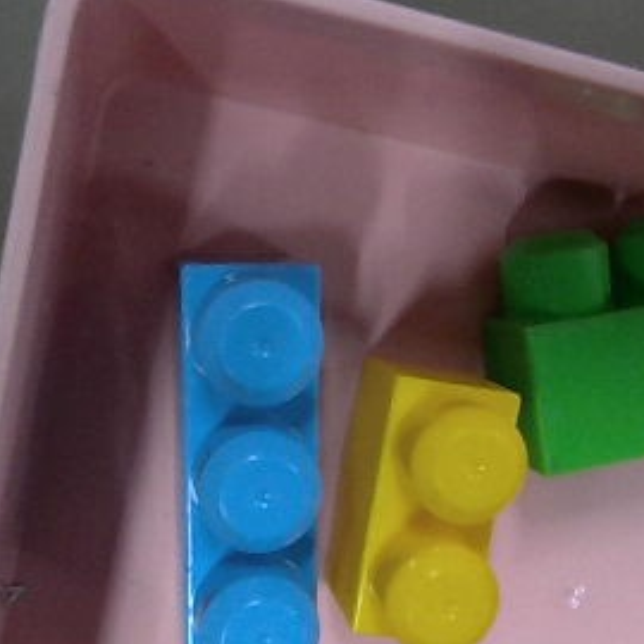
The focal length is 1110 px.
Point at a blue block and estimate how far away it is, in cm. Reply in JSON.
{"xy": [251, 318], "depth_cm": 24.1}
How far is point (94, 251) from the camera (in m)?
0.280
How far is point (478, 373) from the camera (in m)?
0.301
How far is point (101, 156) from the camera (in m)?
0.277
